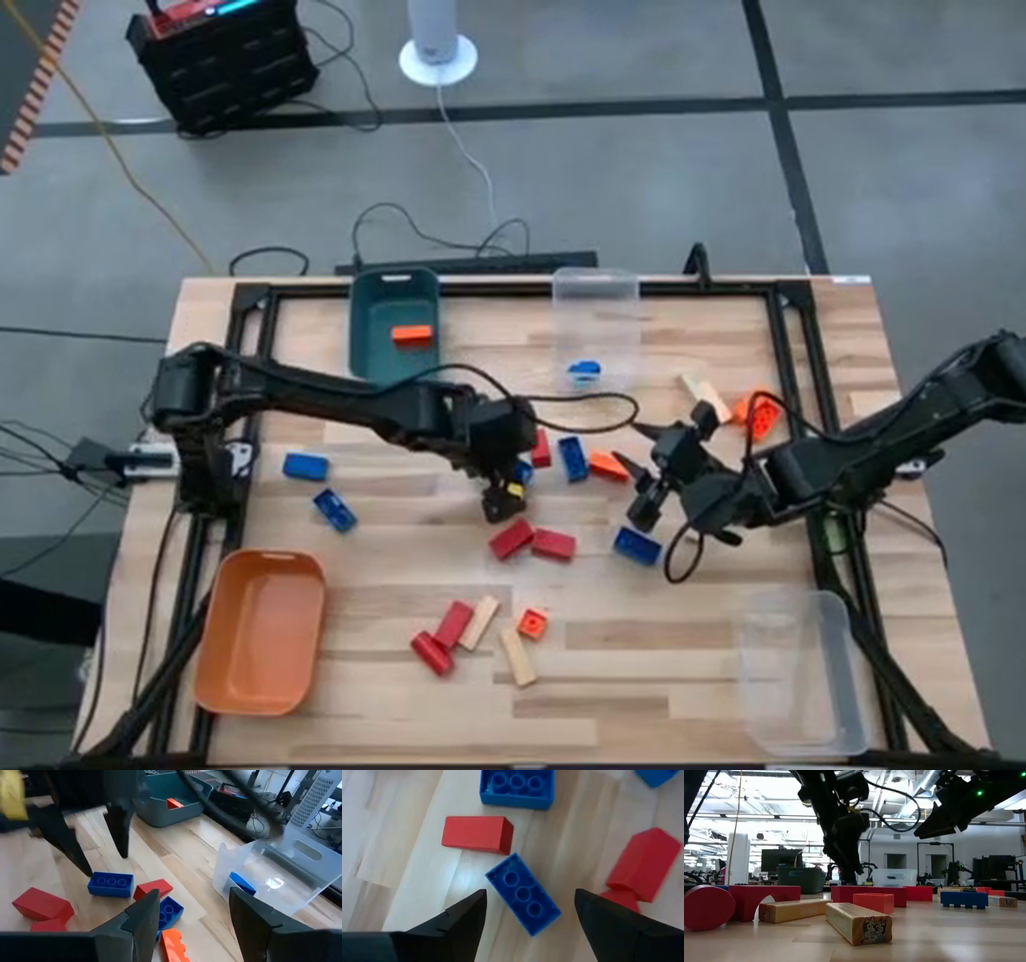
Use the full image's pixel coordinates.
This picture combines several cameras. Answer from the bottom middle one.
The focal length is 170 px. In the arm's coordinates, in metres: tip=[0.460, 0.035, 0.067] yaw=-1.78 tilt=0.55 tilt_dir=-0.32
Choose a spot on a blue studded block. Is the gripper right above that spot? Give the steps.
Blue studded block: pixel (523, 894)
Where the gripper would land: (524, 898)
Error right in the picture ≈ -0.001 m
Error up in the picture ≈ 0.004 m
Picture right, in the arm's axes = (cos(yaw), sin(yaw)) = (cos(-1.78), sin(-1.78)) = (-0.208, -0.978)
Picture up, in the arm's axes = (-sin(yaw), cos(yaw)) = (0.978, -0.208)
Move = error right × picture right + error up × picture up = -0.001 × (-0.208, -0.978) + 0.004 × (0.978, -0.208) = (0.004, 0.000) m
Target = tip + move = (0.460, 0.035) + (0.004, 0.000) = (0.464, 0.035) m
Length of the move = √(0.004² + 0.000²) = 0.004 m
Lined up (within 0.02 m)? 0.004 < 0.02, so yes
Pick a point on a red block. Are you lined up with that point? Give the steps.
Red block: pixel (477, 834)
Where the gripper would land: (524, 898)
Error right in the picture ≈ -0.040 m
Error up in the picture ≈ 0.055 m
Picture right, in the arm's axes = (cos(yaw), sin(yaw)) = (cos(-1.78), sin(-1.78)) = (-0.208, -0.978)
Picture up, in the arm's axes = (-sin(yaw), cos(yaw)) = (0.978, -0.208)
Move = error right × picture right + error up × picture up = -0.040 × (-0.208, -0.978) + 0.055 × (0.978, -0.208) = (0.062, 0.028) m
Target = tip + move = (0.460, 0.035) + (0.062, 0.028) = (0.522, 0.063) m
Length of the move = √(0.062² + 0.028²) = 0.068 m
Lined up (within 0.02 m)? 0.068 ≥ 0.02, so no
